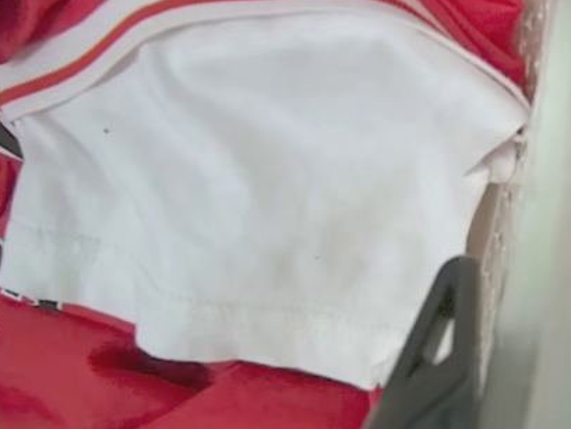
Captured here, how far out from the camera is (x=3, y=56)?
23.2cm

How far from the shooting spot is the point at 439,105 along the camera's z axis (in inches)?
7.26

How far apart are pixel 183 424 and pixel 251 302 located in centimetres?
4.3

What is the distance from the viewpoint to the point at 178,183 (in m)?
0.208

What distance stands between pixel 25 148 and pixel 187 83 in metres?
0.053

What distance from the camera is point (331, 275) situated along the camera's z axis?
0.197 m

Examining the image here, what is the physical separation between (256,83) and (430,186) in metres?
0.055

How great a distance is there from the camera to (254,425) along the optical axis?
0.208m

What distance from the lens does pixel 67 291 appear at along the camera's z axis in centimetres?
21.9

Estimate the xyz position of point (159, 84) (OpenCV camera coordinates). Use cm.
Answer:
(-3.3, -3.6, 21.2)

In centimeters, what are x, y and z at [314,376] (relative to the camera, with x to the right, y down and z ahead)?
(0.8, 4.7, 20.7)

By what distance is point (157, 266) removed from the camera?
0.209 metres

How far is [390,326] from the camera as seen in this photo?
0.638 feet

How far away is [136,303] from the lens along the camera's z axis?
212 millimetres

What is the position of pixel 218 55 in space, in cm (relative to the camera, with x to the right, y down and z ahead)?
(-1.7, -4.3, 20.3)

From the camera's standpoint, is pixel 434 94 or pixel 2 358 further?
pixel 2 358

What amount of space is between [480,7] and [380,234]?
7.6 centimetres

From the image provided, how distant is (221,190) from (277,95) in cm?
3.0

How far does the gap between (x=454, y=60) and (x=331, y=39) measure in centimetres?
3.3
